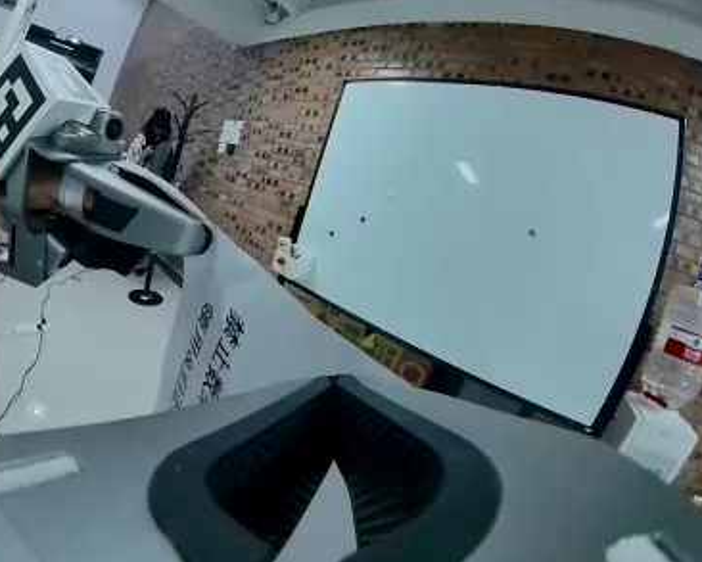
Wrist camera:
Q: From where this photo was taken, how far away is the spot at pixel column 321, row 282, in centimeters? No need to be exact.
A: About 110 centimeters.
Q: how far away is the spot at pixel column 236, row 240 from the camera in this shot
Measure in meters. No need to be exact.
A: Maybe 2.18 meters.
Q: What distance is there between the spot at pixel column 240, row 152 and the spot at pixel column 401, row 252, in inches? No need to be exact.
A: 75 inches
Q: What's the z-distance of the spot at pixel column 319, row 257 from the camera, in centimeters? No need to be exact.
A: Close to 110 centimeters.
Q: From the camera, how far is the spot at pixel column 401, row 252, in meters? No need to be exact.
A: Roughly 0.92 meters.
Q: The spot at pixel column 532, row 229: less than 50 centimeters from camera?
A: nope
